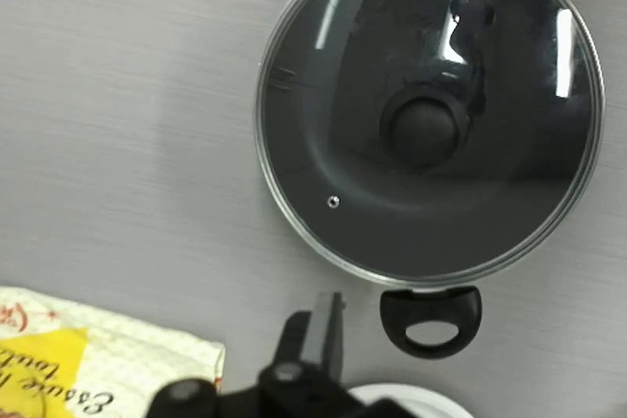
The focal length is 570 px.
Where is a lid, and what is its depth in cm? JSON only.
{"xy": [428, 201], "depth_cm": 47.1}
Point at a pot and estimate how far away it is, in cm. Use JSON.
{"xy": [398, 315], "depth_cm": 47.2}
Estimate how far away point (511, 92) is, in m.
0.404
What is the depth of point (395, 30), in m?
0.407
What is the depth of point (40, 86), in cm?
53.5
